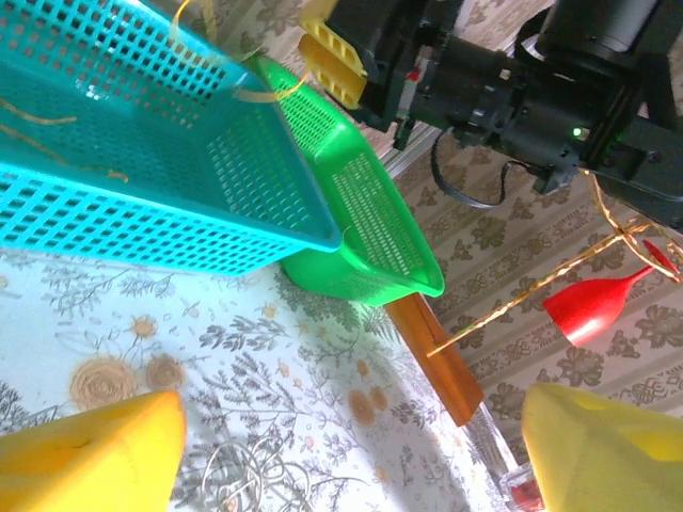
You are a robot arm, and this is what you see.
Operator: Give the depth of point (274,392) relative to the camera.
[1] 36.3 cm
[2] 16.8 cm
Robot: 1
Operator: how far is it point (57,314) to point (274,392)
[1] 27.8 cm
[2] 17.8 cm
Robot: 2
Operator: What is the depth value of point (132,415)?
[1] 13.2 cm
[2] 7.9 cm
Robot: 2
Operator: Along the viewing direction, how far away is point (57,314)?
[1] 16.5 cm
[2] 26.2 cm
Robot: 2
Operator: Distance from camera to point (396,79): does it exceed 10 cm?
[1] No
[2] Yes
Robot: 2
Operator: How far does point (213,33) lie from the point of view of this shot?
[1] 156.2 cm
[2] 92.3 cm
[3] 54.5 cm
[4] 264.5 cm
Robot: 3
